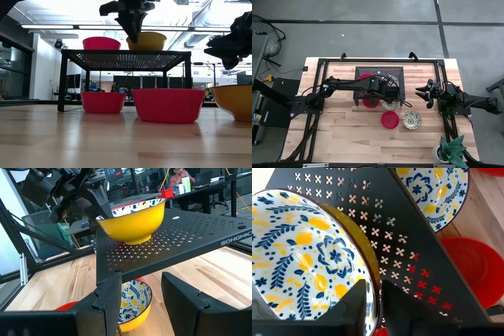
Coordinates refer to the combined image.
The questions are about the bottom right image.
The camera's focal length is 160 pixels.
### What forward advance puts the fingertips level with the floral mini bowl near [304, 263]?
2.4 inches.

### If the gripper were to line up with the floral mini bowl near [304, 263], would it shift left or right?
Left.

